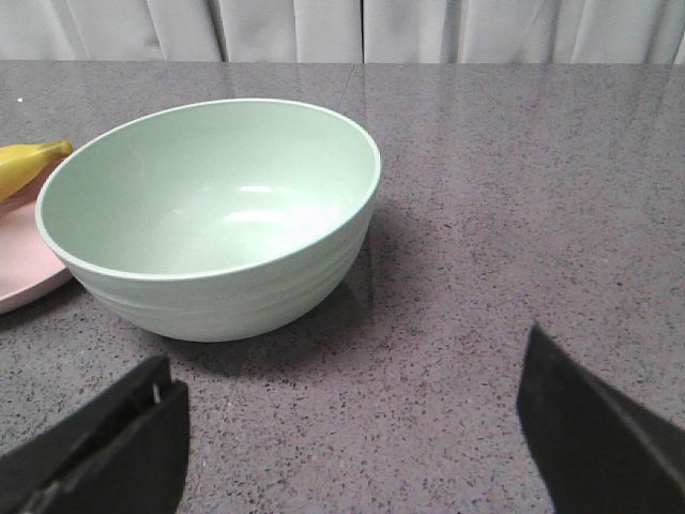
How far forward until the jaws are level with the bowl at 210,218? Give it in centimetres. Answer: The approach-axis offset between the TCP and the bowl at 210,218 is 28.6 centimetres.
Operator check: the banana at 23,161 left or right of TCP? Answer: The lateral correction needed for the banana at 23,161 is to the left.
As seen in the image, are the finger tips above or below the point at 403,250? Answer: In the image, the finger tips are below the point at 403,250.
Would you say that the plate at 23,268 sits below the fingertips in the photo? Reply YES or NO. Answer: NO.
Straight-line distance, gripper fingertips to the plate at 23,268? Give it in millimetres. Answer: The distance from the fingertips to the plate at 23,268 is 367 millimetres.
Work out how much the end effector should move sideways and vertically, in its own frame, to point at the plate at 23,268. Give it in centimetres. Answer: Aligning the claw with the plate at 23,268 in the gripper's own frame takes 24.0 centimetres left and 8.4 centimetres down.
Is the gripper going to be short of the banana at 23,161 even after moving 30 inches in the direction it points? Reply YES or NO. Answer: NO.
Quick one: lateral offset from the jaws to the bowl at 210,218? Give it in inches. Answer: The lateral move that lines the hand up with the bowl at 210,218 is 4.1 inches left.
